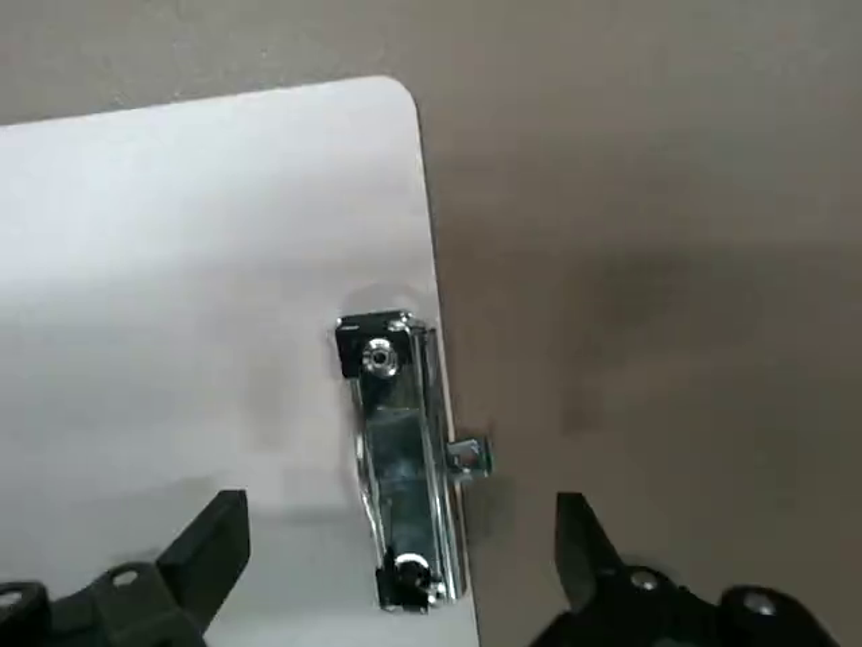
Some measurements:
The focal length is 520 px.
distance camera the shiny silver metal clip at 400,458 about 15.4cm
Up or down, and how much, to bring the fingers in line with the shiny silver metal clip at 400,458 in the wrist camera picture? up by 1.3cm
